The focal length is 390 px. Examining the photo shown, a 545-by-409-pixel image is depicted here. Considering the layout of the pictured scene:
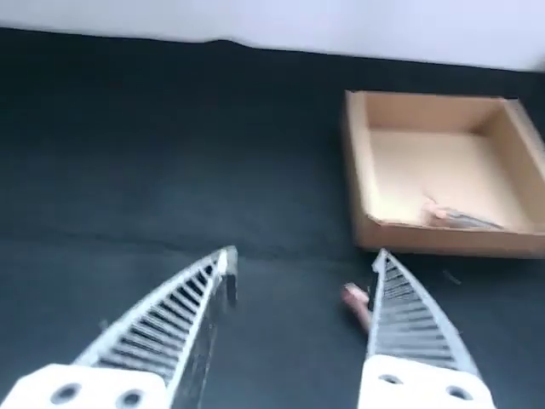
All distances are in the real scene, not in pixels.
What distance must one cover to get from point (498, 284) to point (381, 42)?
0.286 meters

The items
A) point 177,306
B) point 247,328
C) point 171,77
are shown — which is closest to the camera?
point 177,306

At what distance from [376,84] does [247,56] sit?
0.154 metres

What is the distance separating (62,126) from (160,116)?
8.8 centimetres

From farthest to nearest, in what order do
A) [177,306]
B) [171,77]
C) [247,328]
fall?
[171,77] → [247,328] → [177,306]

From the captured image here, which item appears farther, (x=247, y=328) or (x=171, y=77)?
(x=171, y=77)

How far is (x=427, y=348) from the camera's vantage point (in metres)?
0.084

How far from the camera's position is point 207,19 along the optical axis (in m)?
0.425

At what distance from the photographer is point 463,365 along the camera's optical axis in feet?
0.260

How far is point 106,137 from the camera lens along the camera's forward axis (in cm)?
35.5

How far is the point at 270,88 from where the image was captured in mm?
425

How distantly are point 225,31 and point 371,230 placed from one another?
0.940 ft

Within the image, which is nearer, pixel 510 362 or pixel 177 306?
pixel 177 306

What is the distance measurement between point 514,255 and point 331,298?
15.4cm

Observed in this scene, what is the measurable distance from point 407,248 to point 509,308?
84 millimetres

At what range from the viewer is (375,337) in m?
0.088

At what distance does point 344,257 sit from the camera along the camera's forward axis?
30.1cm

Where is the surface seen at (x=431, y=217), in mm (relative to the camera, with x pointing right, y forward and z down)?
(134, 311, 14)

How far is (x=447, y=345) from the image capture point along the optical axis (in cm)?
8.5

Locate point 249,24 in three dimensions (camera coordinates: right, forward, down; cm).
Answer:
(-1.6, 42.8, -19.4)

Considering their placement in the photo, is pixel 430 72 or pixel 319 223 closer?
pixel 319 223

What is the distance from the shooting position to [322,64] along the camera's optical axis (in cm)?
46.2

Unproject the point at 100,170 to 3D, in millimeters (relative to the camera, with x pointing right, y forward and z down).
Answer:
(-139, 329, -25)
